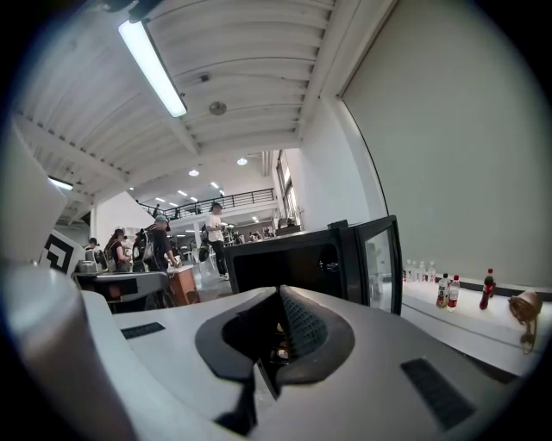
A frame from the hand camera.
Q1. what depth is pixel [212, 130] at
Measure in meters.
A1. ~1.985 meters

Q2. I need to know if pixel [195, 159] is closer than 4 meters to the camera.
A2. Yes

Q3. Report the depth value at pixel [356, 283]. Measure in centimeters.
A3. ~25.0 centimeters

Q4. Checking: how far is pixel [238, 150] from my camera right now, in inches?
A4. ~92.4 inches

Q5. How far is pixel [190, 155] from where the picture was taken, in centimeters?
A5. ~224.0 centimeters

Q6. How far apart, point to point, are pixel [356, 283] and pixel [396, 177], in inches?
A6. ~52.3 inches

